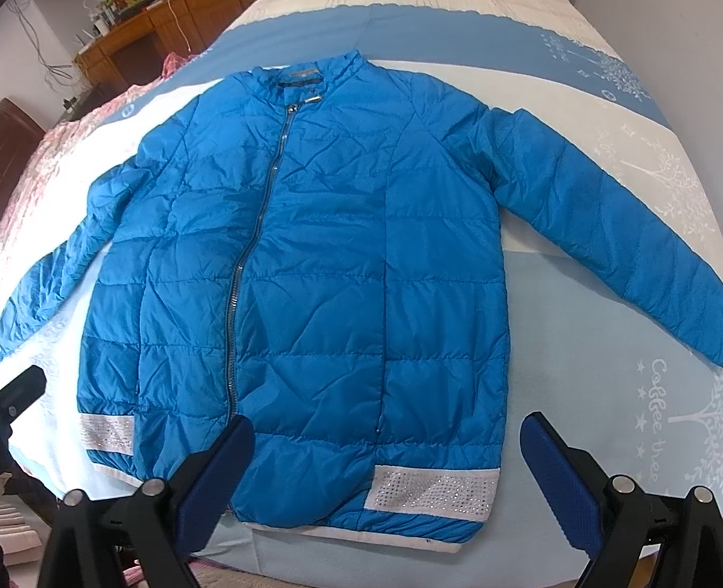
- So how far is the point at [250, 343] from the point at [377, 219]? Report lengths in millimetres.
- 153 millimetres.
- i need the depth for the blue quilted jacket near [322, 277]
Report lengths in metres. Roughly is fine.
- 0.26 metres.
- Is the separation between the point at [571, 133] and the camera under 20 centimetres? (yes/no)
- No.
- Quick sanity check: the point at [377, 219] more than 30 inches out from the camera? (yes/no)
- No.
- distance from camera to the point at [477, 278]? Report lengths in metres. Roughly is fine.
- 0.26 metres.
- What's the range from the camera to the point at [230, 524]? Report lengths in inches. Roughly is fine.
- 9 inches.
